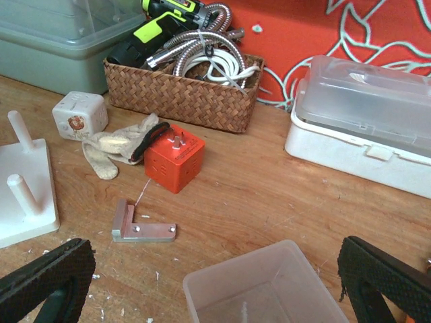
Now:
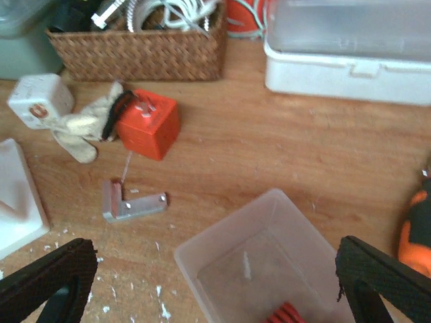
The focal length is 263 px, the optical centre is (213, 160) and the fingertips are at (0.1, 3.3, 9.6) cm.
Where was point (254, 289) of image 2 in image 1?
out of view
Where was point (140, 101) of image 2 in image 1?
[174, 134]
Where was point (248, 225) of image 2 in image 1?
[254, 273]
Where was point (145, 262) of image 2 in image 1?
[142, 290]
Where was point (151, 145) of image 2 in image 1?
[173, 175]
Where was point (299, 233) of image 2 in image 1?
[307, 290]
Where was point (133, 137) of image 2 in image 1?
[158, 165]
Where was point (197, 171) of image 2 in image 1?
[209, 212]
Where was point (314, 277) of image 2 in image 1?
out of view
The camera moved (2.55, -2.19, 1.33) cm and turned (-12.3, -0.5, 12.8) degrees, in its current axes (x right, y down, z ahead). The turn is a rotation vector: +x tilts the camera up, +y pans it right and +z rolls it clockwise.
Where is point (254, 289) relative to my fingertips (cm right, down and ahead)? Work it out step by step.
Same point in image 1: out of view, so can't triangulate
Estimated depth ≈ 25.2 cm
Right of the camera ≈ 4.0 cm
Down from the camera ≈ 12.5 cm
Offset = (right, down, depth) - fingertips = (4.0, 12.5, 25.2) - (0.1, 3.3, 9.6) = (3.9, 9.2, 15.6) cm
Between the fingers? no
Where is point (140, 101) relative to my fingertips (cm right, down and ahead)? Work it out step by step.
Same point in image 1: (174, 134)
Lens distortion: small
With the camera's turn undone = (174, 134) rotated by (12.3, 0.5, -12.8) degrees = (163, 85)
Disparity in x = 163 - 140 = 23 px
Pixels from centre = 163 - 213 = -50 px
Depth = (focal length × move right - pixels from centre × move ahead) / disparity = (263 × 2.55 - (-50) × 1.33) / 23 = (670.65 - (-66.5)) / 23 = 737.15 / 23 = 32.0 cm
Right of the camera = (x - centre x) × depth / focal length = (140 - 213) × 32.0 / 263 = -8.9 cm
Down from the camera = (y - centre y) × depth / focal length = (101 - 160) × 32.0 / 263 = -7.2 cm
Offset = (right, down, depth) - fingertips = (-8.9, -7.2, 32.0) - (0.1, 3.3, 9.6) = (-9.0, -10.5, 22.4) cm
Between the fingers? no
